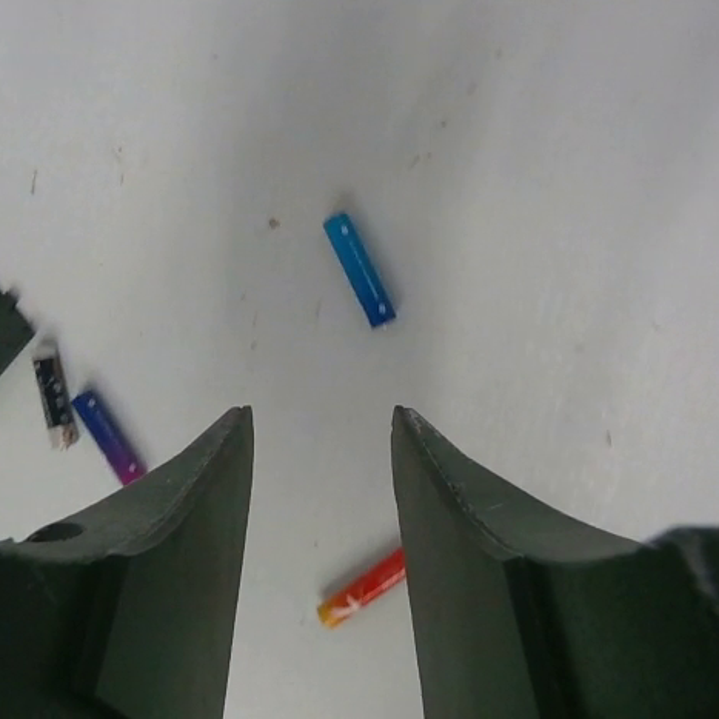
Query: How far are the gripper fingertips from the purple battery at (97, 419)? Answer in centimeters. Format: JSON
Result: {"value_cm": 13.1}
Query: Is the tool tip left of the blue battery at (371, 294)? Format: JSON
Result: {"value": true}
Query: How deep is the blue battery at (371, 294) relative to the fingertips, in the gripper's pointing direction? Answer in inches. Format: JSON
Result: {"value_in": 2.8}
